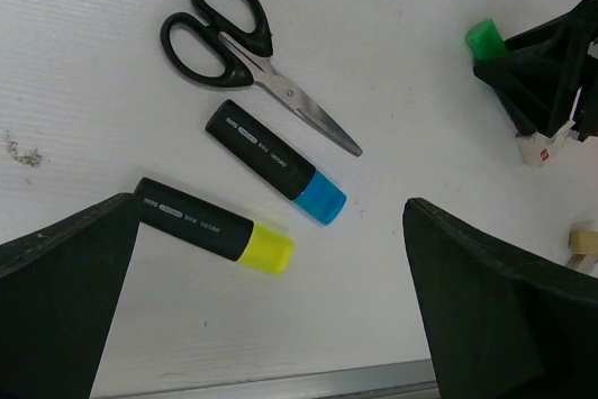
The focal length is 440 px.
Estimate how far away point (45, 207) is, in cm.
23.5
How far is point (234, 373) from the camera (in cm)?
29.1
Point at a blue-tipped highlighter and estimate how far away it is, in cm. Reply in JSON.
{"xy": [237, 130], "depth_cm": 26.3}
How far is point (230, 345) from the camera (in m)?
0.288
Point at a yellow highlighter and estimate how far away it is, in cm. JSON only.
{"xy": [217, 230], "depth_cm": 26.1}
